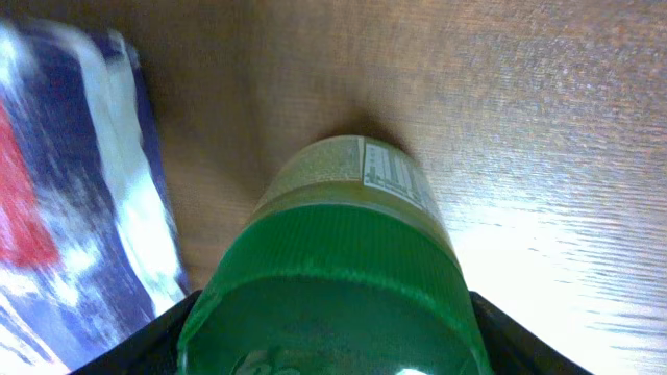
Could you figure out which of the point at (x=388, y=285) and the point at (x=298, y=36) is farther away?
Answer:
point at (x=298, y=36)
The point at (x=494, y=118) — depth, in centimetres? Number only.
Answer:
12.8
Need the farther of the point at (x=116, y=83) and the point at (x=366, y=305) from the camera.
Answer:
point at (x=116, y=83)
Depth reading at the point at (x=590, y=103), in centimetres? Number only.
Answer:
12.3
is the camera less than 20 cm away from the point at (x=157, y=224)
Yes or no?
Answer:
yes
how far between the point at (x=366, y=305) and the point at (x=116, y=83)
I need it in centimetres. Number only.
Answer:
10.3
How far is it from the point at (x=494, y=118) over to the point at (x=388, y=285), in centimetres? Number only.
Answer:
9.4
